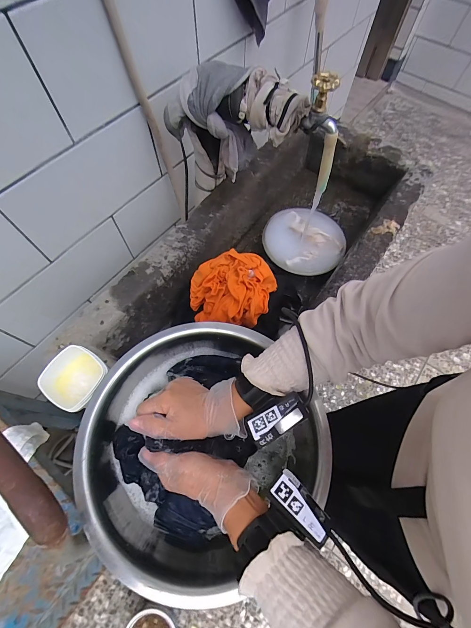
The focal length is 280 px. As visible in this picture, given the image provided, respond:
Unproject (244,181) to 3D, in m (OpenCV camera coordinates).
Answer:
(0.025, -0.385, 0.814)

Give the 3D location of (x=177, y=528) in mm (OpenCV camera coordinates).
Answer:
(-85, 315, 409)

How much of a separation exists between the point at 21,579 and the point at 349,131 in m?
1.323

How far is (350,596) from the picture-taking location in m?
0.243

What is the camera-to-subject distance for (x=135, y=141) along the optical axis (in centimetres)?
73.1

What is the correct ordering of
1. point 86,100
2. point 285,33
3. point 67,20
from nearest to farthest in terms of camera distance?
point 67,20, point 86,100, point 285,33

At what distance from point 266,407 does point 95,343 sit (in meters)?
0.444

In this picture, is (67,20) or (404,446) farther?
(67,20)

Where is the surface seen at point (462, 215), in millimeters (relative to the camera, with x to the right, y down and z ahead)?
(1427, -621, 1756)

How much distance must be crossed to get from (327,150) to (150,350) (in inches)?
20.02

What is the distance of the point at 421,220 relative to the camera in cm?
173.1

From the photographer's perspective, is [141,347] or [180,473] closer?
[180,473]

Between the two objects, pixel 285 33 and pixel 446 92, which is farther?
pixel 446 92

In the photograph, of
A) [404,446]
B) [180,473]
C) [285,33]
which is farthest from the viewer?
[285,33]

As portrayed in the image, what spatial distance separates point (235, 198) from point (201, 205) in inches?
3.89

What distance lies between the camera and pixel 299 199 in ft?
3.363

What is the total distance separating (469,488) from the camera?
188mm

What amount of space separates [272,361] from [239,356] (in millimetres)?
210

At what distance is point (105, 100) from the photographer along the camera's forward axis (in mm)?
640

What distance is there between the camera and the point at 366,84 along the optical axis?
6.178ft

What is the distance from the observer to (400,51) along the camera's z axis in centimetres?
176.5

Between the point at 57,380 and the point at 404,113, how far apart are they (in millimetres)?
2714

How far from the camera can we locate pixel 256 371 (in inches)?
13.41
